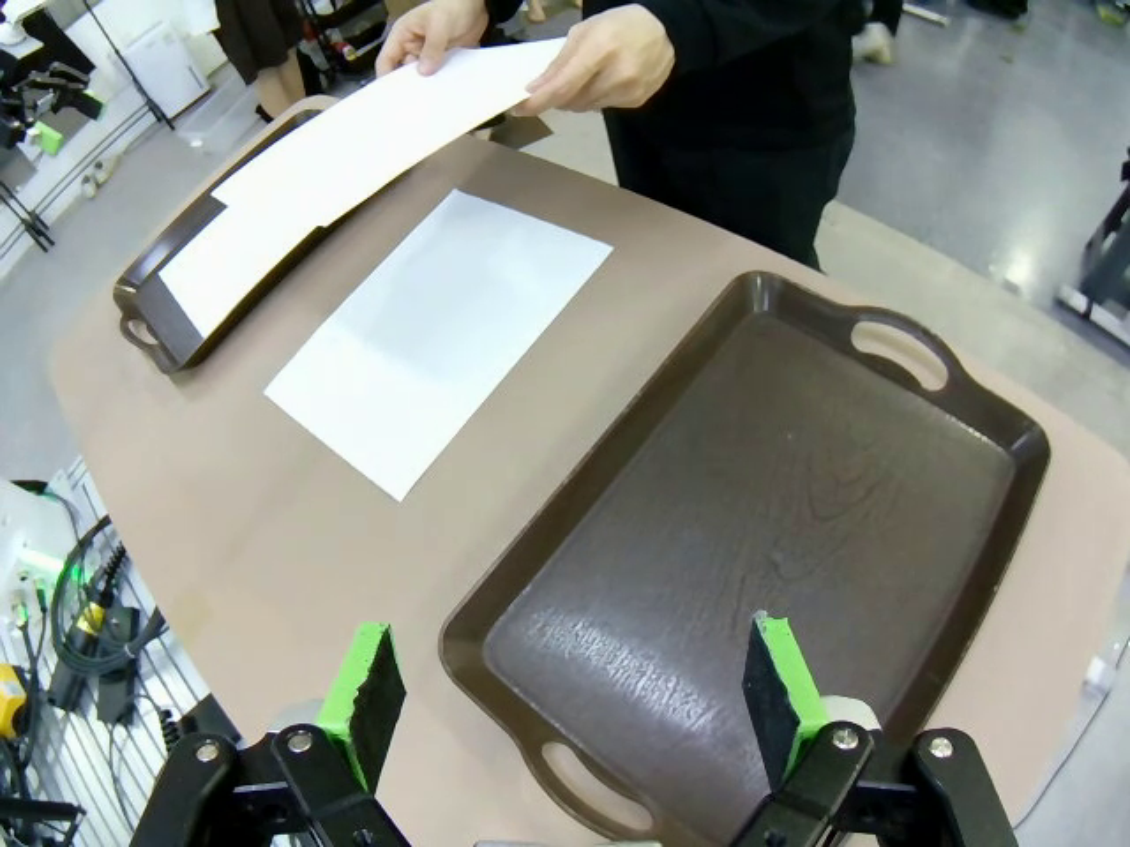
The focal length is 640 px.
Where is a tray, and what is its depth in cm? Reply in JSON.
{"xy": [786, 475], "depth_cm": 42.3}
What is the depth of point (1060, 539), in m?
0.34
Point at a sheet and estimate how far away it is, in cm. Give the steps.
Pixel: (391, 378)
Endpoints: (331, 448), (526, 215)
Apparent span = √((526 - 331)² + (448 - 215)²) = 304 px
Actual span ≈ 30.3 cm
Depth = focal length · actual span / apparent span = 640 · 30.3 / 304 = 63.8 cm
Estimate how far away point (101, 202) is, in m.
2.88
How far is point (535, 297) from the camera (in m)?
0.58
